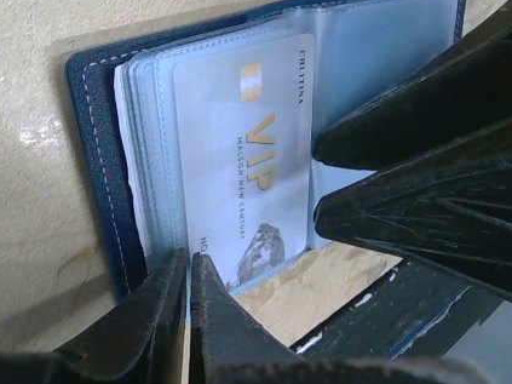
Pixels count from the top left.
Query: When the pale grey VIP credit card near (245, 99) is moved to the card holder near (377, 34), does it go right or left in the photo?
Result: right
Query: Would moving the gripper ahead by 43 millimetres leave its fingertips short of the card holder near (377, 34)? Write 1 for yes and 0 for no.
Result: 1
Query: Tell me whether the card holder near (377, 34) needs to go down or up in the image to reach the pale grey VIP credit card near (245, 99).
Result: down
